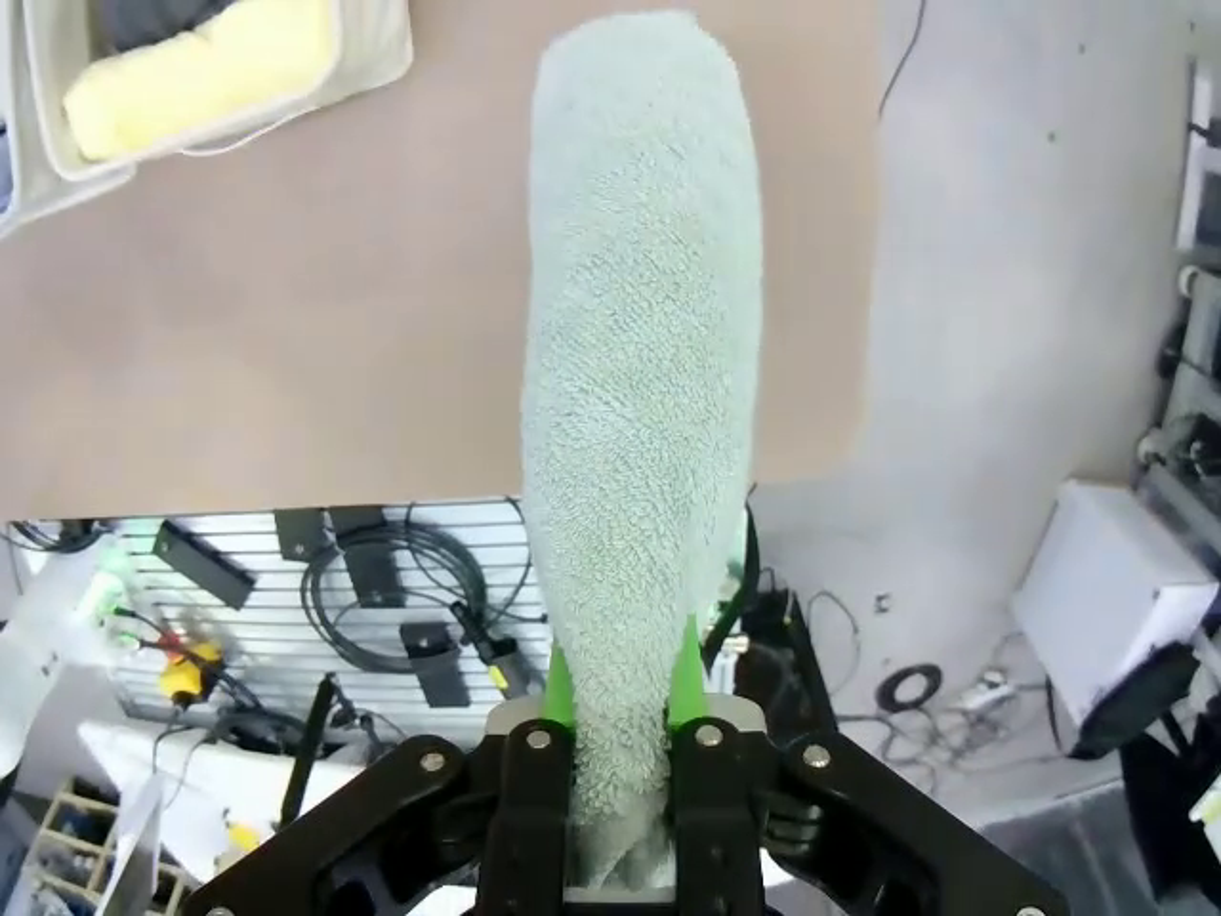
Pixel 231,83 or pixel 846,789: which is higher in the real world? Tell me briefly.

The one that's higher is pixel 846,789.

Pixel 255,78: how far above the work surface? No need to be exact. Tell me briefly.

Measured up from the work surface, pixel 255,78 is at 4 inches.

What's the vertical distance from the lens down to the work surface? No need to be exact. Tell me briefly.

The lens's height over the work surface is 19 inches.

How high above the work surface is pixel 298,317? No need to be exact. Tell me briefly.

Measured up from the work surface, pixel 298,317 is at 0 inches.

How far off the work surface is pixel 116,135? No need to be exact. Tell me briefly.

Measured up from the work surface, pixel 116,135 is at 4 inches.

